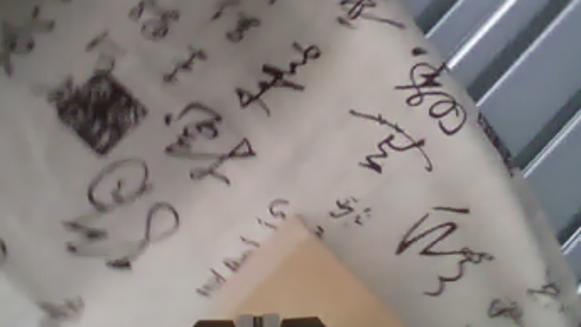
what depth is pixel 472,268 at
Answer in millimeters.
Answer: The camera is 352 millimeters from pixel 472,268.
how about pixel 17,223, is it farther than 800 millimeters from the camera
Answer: nope
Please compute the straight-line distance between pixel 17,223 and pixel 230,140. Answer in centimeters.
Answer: About 10.1 centimeters apart.
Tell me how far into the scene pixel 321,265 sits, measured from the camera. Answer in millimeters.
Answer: 316 millimeters or so.
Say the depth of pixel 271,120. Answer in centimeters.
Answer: Roughly 34.8 centimeters.
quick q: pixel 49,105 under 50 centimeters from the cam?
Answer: yep
